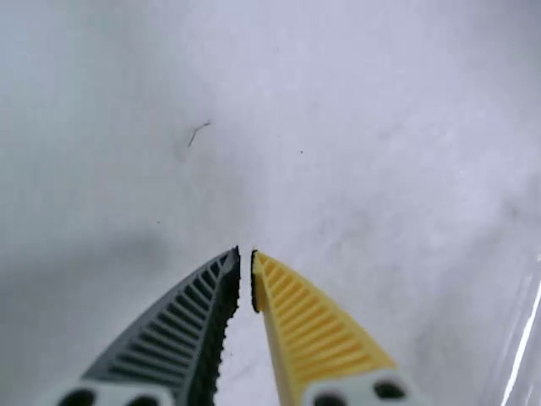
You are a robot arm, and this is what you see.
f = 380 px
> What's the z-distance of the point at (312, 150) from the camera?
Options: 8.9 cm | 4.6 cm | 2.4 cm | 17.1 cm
17.1 cm
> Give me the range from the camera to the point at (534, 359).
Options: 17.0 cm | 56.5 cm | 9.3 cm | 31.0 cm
17.0 cm
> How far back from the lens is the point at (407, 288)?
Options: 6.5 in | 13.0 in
6.5 in
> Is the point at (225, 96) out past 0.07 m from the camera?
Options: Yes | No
Yes
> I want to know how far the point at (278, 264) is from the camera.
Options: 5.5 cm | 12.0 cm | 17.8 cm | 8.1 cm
12.0 cm
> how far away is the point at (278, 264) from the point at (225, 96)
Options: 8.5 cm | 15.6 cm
8.5 cm
